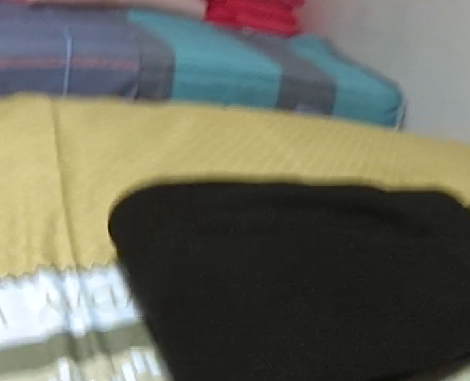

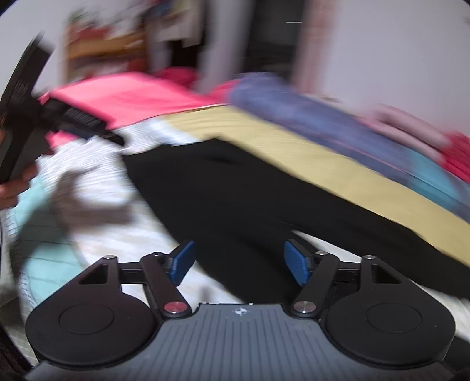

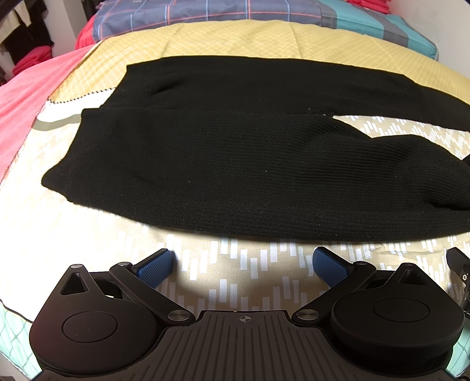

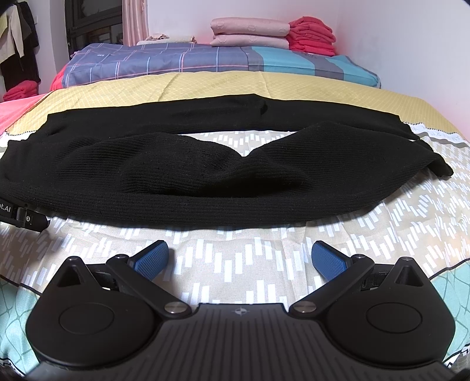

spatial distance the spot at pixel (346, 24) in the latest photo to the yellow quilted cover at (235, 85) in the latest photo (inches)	54.5
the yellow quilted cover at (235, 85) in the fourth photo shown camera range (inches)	17.6
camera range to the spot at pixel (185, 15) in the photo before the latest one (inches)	24.7
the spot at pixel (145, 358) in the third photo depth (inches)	1.6
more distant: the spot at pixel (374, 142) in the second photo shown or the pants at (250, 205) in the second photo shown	spot at pixel (374, 142) in the second photo shown
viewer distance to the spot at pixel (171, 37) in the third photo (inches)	13.0
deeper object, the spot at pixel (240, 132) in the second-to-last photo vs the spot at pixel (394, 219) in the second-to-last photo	spot at pixel (240, 132) in the second-to-last photo
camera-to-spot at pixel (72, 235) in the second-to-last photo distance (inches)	5.8
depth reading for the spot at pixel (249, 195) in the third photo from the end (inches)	13.6
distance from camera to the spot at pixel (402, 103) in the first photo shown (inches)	50.7
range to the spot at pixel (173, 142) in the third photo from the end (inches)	19.1
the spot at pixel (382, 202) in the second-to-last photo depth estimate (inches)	6.0
